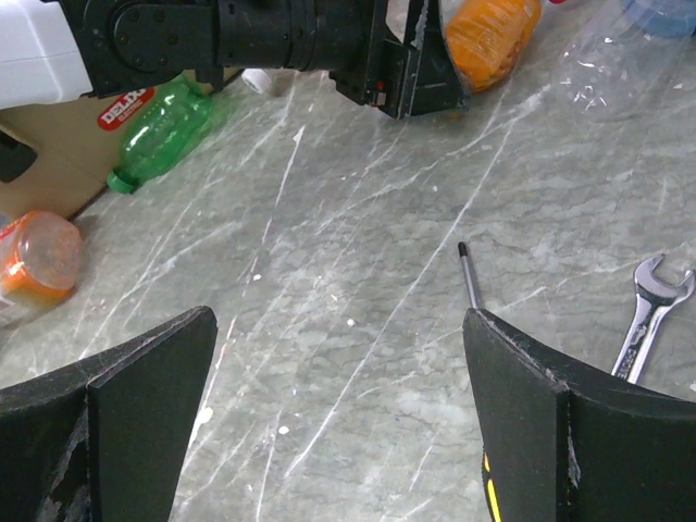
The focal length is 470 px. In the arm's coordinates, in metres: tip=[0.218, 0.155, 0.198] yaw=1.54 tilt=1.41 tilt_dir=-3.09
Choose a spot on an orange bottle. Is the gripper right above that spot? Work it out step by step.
Orange bottle: pixel (492, 26)
Going straight down, the gripper lands at: (479, 423)
Offset right in the picture ≈ 0.060 m
Offset up in the picture ≈ 0.296 m
Picture right, in the arm's axes = (cos(yaw), sin(yaw)) = (cos(1.54), sin(1.54)) = (0.031, 1.000)
Picture up, in the arm's axes = (-sin(yaw), cos(yaw)) = (-1.000, 0.031)
Move = offset right · picture right + offset up · picture up = 0.060 · (0.031, 1.000) + 0.296 · (-1.000, 0.031) = (-0.294, 0.069) m
Target = tip + move = (0.218, 0.155) + (-0.294, 0.069) = (-0.076, 0.224) m
Length of the move = √((-0.294)² + 0.069²) = 0.302 m
Lined up (within 0.02 m)? 0.302 ≥ 0.02, so no
